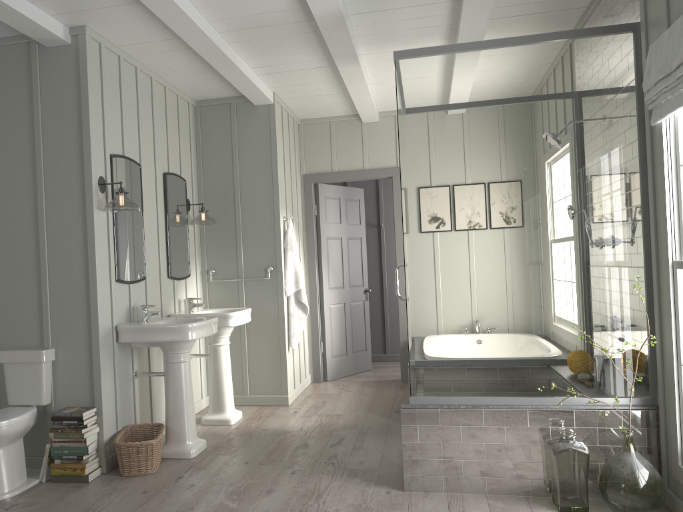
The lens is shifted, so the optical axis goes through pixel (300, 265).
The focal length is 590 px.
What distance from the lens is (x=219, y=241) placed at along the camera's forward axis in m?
5.35

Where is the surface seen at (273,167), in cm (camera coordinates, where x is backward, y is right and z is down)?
(-524, -23, -87)

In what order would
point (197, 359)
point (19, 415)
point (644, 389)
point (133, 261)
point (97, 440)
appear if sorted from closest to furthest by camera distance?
point (644, 389)
point (19, 415)
point (97, 440)
point (133, 261)
point (197, 359)

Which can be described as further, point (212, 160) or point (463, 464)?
point (212, 160)

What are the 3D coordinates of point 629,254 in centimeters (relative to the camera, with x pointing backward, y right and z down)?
(-294, 165, -5)

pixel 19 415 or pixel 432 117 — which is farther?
pixel 19 415

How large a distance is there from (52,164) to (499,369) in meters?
2.93

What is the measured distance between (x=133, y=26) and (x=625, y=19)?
9.27ft

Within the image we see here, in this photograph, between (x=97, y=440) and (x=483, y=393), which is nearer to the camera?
(x=483, y=393)

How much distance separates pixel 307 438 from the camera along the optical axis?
13.8 feet

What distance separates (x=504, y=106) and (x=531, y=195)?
49 centimetres

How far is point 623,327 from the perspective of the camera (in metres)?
2.95

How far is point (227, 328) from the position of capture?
4703 millimetres

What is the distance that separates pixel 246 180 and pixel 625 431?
3.59 meters

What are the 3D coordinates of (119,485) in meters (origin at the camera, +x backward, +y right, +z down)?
(-3.43, -1.06, 1.28)

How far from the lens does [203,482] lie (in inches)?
135

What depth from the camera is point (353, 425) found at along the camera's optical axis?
14.7 feet

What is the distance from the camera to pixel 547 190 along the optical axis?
3022 mm

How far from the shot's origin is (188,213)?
5.13 meters

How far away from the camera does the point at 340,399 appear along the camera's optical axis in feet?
17.7

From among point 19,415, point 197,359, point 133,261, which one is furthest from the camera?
point 197,359

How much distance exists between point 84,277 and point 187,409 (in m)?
1.10

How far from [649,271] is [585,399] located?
71cm
